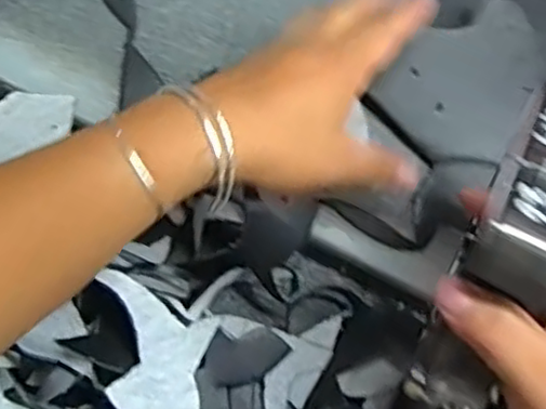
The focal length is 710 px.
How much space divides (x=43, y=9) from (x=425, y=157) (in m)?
0.26

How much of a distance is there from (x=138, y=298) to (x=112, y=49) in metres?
0.16

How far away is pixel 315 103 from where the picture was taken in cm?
35.2

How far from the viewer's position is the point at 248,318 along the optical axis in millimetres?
446

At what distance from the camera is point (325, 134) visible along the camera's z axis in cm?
35.6

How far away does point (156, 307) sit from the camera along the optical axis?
0.40 metres

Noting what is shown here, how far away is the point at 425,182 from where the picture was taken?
446 mm

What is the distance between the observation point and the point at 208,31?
442 millimetres

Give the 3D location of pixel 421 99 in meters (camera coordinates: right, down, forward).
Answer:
(0.088, -0.065, 0.436)

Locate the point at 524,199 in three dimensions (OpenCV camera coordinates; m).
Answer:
(0.099, -0.003, 0.298)

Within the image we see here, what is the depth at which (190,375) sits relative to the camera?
1.358ft

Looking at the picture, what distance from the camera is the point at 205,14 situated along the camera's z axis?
442 mm

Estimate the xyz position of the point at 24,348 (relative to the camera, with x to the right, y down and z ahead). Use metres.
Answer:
(-0.127, 0.073, 0.363)

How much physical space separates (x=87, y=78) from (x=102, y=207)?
0.14 m

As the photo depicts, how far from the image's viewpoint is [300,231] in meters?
0.43
